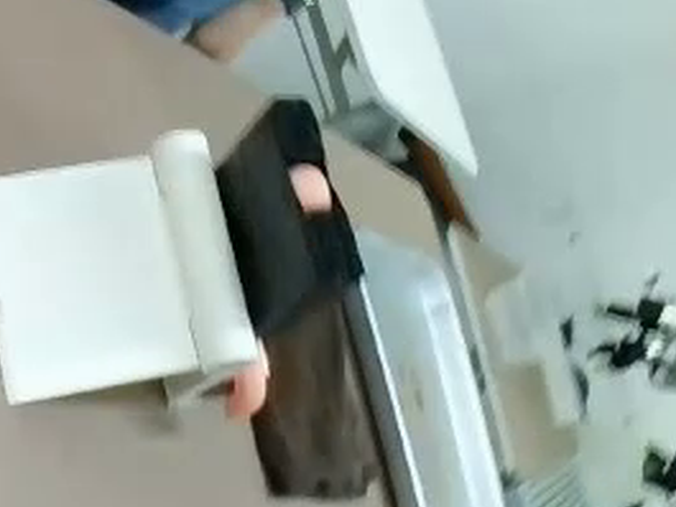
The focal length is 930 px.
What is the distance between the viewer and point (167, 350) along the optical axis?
39.6 cm

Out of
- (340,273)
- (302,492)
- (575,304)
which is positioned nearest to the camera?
(340,273)

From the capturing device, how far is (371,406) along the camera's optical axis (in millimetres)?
775

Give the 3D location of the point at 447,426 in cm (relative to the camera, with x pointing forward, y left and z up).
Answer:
(99.3, -12.1, -18.7)

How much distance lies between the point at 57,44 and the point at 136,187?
0.473ft

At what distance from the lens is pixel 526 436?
7.690ft

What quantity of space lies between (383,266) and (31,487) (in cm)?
59.7

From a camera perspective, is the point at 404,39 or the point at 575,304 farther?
the point at 575,304

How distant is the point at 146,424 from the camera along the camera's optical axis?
0.461 meters

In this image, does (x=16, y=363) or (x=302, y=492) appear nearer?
(x=16, y=363)

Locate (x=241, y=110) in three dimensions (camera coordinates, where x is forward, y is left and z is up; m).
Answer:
(0.724, 0.075, 0.114)

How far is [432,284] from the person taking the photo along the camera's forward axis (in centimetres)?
104.1

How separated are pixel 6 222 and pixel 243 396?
0.493 ft

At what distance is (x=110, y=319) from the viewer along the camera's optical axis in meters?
0.392

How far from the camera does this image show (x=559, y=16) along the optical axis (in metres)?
3.588

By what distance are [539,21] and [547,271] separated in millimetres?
1075

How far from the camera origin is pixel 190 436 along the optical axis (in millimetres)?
499

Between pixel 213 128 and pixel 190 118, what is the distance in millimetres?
33

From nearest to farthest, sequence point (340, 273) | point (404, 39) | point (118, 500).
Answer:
point (340, 273)
point (118, 500)
point (404, 39)

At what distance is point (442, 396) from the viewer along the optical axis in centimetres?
99.8

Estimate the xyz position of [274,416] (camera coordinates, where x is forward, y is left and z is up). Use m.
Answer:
(0.575, 0.040, -0.102)

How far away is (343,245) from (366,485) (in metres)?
0.355
